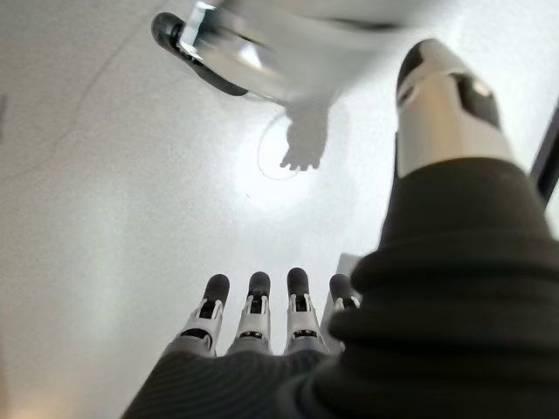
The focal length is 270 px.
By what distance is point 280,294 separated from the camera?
1.990ft

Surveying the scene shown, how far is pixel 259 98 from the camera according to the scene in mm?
509

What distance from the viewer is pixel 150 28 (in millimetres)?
477

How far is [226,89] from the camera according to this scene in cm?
49.8

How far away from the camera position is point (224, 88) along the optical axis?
498mm
